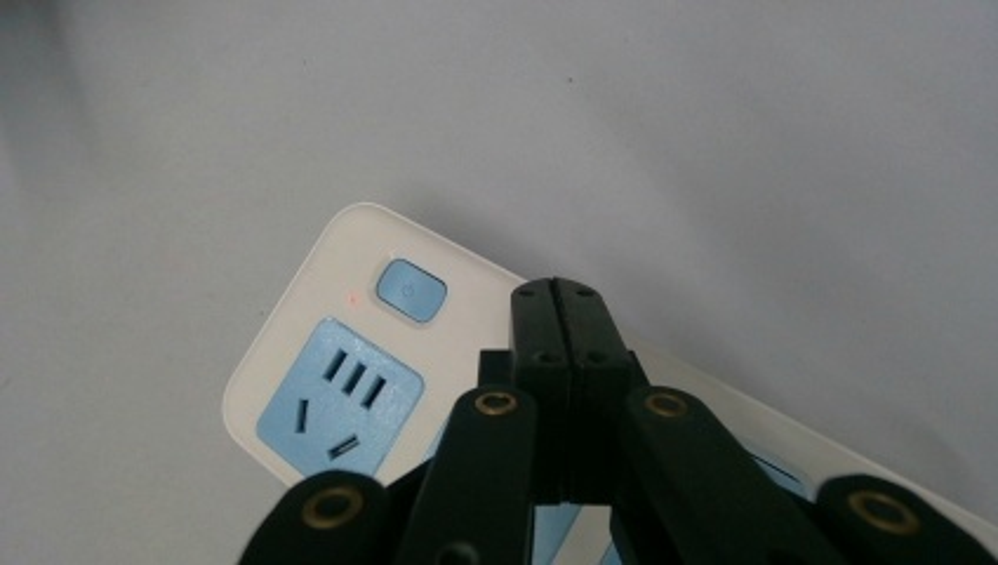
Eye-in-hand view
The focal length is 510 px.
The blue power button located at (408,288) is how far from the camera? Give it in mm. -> ~126 millimetres.
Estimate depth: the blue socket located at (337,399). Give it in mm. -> ~122 millimetres.
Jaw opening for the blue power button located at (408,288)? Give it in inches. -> ~0.5 inches.
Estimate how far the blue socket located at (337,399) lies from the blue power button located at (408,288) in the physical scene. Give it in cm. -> ~3.1 centimetres.
